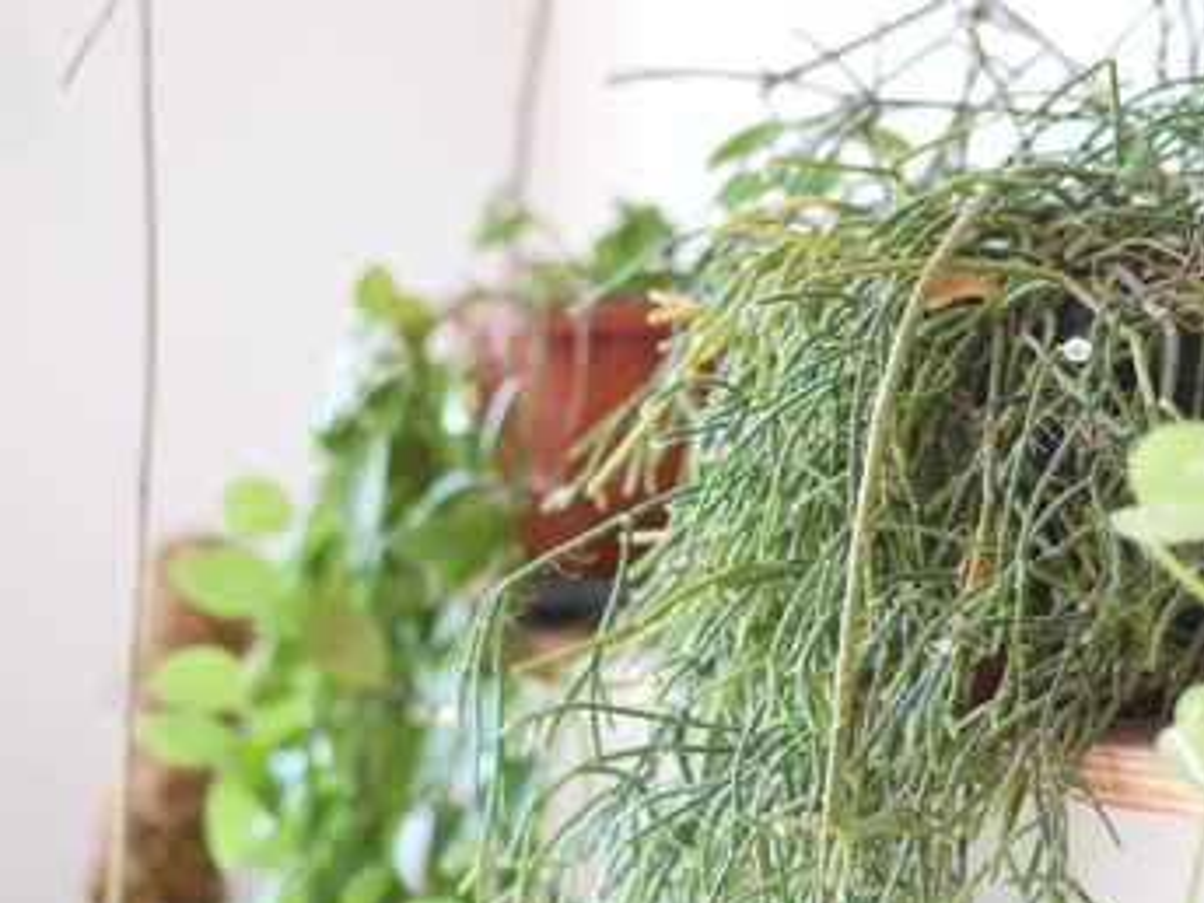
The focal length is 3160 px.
[request] What's the camera depth reading for the terracotta pot located at column 568, row 404?
[reply] approx. 5 ft
